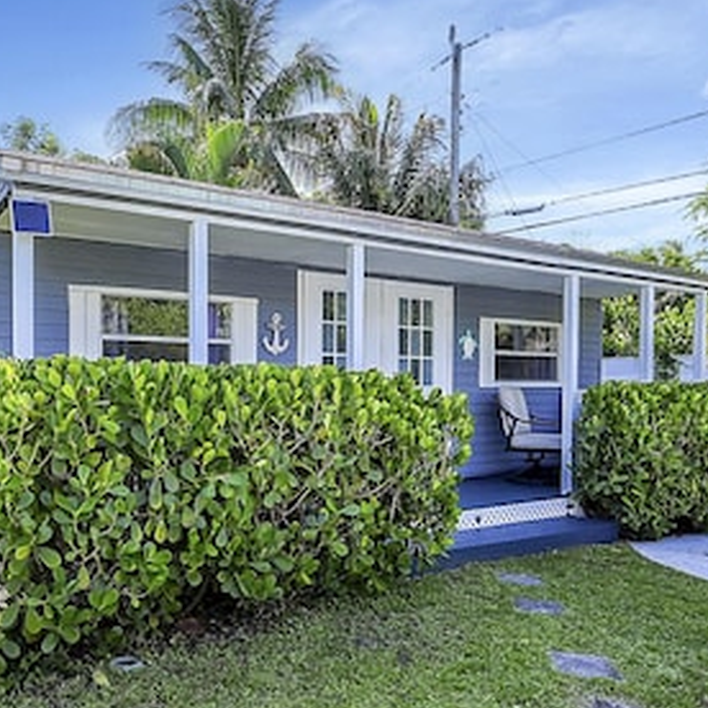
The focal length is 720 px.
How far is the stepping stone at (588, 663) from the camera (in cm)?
375.0
